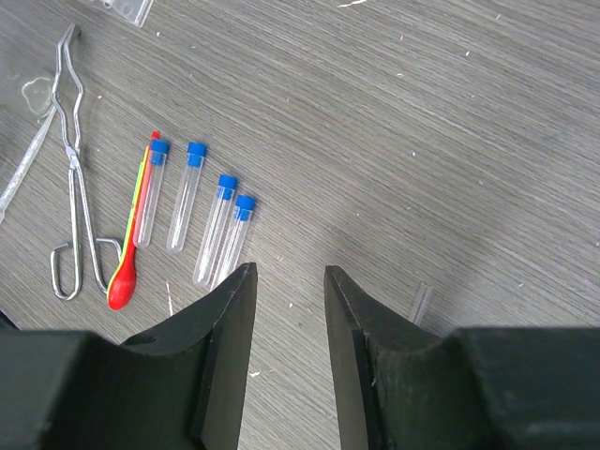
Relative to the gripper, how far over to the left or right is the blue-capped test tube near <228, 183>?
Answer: 0.046 m to the left
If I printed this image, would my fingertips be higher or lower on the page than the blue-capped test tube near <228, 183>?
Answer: lower
